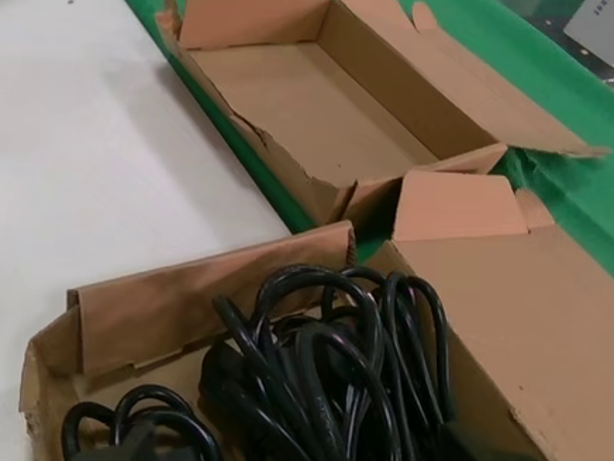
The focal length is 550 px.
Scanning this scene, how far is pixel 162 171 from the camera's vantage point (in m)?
0.399

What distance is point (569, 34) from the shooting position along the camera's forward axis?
7.874 feet

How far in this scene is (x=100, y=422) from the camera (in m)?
0.255

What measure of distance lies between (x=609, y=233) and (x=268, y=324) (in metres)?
0.391

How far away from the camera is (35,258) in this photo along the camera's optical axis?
0.318 meters

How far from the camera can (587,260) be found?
481mm

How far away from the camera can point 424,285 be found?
0.326 meters

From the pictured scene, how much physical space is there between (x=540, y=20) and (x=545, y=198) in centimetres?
224.6

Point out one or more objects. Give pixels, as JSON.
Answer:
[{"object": "cables", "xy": [327, 406]}]

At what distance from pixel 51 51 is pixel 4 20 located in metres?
0.057

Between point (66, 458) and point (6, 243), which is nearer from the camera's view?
point (66, 458)

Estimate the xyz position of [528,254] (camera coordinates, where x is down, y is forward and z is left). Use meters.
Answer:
(0.019, 0.451, -0.174)

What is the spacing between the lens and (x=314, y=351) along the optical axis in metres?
0.241

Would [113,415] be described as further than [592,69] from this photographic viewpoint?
No

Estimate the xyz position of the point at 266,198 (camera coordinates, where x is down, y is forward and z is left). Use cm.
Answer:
(-2.5, 42.3, 3.1)

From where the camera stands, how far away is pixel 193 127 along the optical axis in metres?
0.443

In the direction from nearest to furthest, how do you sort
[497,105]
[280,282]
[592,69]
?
[280,282] → [497,105] → [592,69]

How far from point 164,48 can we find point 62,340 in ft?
1.089
